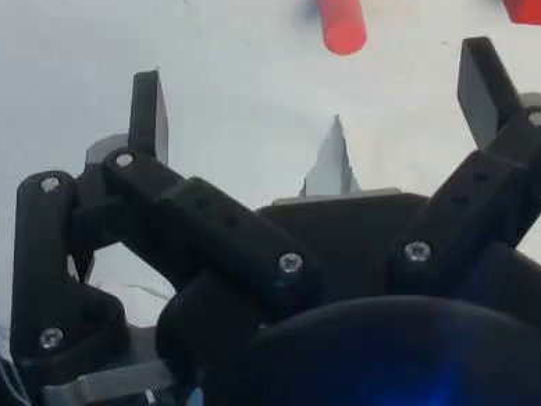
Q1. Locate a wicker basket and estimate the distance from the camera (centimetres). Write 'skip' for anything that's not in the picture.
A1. skip

Q2. Point (x=341, y=96) — depth? Round it.
A2. 69 cm.

Q3. What is the range offset of point (x=188, y=159) behind the upright red cylinder near (x=341, y=11)? Round it. Write 'skip' for anything that's not in the picture.
A3. 17 cm.

